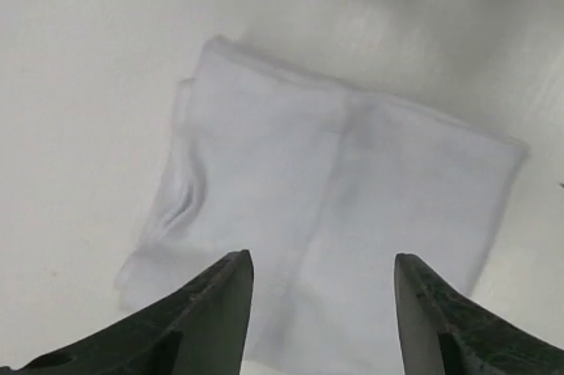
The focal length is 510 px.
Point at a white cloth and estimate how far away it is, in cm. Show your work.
Position in the image: (329, 178)
Endpoints: (260, 361), (364, 92)
Span in pixels = sqrt((364 - 260)^2 + (361 - 92)^2) = 288 px
True span ≈ 16.5 cm
Distance = focal length * true span / span in pixels = 510 * 16.5 / 288 = 29.2 cm
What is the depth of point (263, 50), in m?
0.278
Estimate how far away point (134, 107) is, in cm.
28.6
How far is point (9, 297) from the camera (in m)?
0.305
